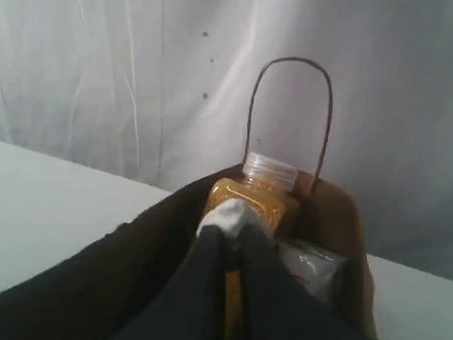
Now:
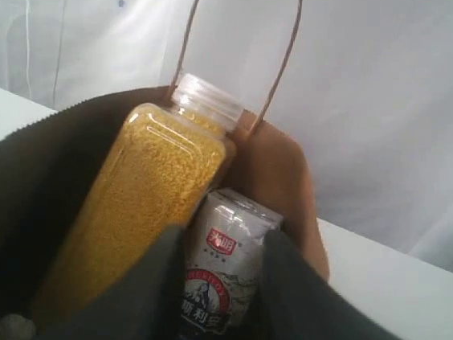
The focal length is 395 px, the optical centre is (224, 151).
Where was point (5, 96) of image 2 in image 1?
[123, 181]
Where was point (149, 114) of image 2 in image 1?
[227, 186]
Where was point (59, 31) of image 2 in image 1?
[160, 124]
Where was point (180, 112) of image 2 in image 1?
[249, 182]
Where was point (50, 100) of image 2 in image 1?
[156, 179]
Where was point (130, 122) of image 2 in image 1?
[213, 193]
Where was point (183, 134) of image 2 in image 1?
[251, 197]
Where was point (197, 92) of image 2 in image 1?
[259, 165]
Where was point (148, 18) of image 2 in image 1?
[227, 104]
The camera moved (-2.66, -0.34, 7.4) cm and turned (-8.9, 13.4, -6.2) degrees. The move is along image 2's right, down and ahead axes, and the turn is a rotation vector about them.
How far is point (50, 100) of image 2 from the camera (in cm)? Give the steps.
In image 1: (156, 179)
Lens distortion: small
With the camera's turn undone = (156, 179) rotated by (8.9, -13.4, 6.2) degrees = (55, 104)
Disparity in x = 55 - 50 = 5 px, too small to triangulate
Depth by eye ~ 67.3 cm
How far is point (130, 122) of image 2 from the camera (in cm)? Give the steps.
In image 1: (213, 193)
Lens distortion: small
With the camera's turn undone = (213, 193) rotated by (8.9, -13.4, 6.2) degrees = (117, 125)
Disparity in x = 117 - 130 = -13 px
Pixels from centre = 117 - 224 = -107 px
Depth = (focal length * move right - pixels from centre * move ahead) / disparity = (395 * (-2.66) - (-107) * 7.4) / (-13) = (-1050.7 - (-791.8)) / (-13) = -258.9 / (-13) = 19.9 cm
